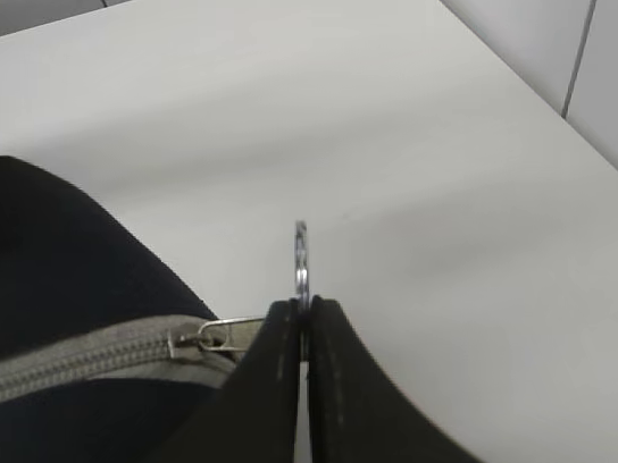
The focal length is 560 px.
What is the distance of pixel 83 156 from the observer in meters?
0.498

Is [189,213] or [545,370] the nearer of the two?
[545,370]

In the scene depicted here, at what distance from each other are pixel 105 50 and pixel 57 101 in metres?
0.098

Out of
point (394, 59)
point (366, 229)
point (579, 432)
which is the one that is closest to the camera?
point (579, 432)

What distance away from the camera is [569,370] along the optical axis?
0.992ft

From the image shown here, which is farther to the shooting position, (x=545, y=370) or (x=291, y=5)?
(x=291, y=5)

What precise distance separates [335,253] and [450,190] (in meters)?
0.101

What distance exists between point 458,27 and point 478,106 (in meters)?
0.137

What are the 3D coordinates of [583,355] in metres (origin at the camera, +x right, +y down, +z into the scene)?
(0.150, 0.068, 0.308)

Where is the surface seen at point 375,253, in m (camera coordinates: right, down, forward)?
(0.045, 0.015, 0.376)

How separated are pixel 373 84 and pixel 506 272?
240mm

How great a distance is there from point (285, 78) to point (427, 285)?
0.922 feet

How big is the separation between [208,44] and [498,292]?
425 millimetres

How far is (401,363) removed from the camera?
1.041 ft

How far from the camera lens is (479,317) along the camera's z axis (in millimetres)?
332

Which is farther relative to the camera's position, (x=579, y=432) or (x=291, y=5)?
(x=291, y=5)

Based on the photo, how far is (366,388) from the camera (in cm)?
8.4

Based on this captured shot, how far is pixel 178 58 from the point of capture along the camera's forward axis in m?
0.597

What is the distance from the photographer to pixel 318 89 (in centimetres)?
52.2

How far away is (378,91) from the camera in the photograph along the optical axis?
506 millimetres

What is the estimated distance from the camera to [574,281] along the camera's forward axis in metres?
0.341

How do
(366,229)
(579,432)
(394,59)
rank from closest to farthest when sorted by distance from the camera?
(579,432)
(366,229)
(394,59)

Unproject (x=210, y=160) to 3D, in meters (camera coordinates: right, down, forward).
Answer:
(-0.083, -0.060, 0.470)
